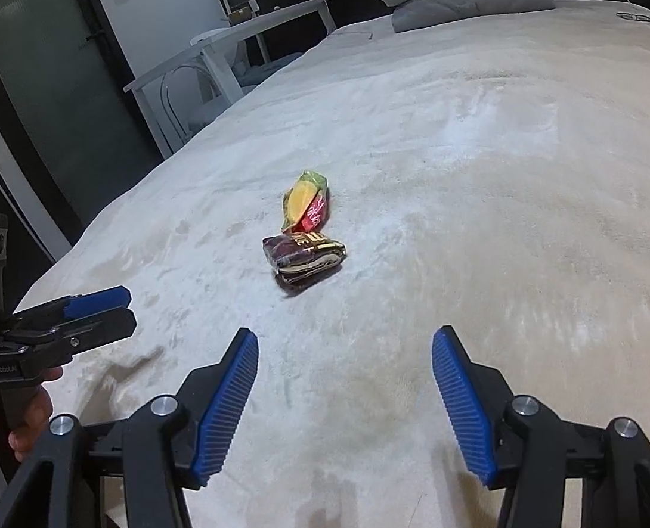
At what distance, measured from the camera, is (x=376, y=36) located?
122.4 centimetres

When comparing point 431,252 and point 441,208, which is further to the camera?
point 441,208

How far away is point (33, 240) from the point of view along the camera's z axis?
97.4cm

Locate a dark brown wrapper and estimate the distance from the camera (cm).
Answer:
(303, 258), 27.6 cm

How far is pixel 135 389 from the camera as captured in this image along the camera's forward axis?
287 millimetres

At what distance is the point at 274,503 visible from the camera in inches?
7.14

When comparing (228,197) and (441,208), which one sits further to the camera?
(228,197)

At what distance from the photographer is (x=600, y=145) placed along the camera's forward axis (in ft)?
0.92

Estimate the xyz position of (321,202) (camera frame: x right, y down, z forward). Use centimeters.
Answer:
(-0.4, -5.8, 34.3)

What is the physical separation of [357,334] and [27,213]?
143.2 centimetres

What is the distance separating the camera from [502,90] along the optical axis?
1.345ft

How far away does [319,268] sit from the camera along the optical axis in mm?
276

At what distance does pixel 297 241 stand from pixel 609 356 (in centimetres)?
24.0

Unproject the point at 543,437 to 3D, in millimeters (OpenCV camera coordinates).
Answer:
(48, 39, 64)

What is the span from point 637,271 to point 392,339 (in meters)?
0.18

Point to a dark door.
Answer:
[42,58]

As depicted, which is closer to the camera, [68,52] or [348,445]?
[348,445]

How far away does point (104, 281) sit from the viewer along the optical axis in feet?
1.45

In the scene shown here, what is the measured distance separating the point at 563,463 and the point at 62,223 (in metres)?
1.65
